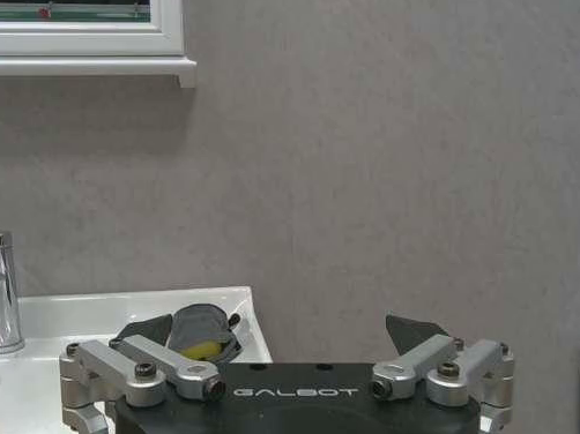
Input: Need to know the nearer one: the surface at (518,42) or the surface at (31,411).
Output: The surface at (31,411)
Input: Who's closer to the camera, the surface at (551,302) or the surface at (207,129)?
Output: The surface at (207,129)
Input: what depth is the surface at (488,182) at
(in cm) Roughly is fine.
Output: 91 cm
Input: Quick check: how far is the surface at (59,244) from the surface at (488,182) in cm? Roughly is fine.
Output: 81 cm
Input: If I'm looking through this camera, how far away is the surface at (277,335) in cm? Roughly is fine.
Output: 85 cm
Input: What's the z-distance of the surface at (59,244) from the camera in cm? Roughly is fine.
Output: 76 cm
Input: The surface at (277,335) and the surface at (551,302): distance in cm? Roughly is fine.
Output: 57 cm
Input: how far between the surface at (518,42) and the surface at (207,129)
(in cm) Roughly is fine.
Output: 63 cm
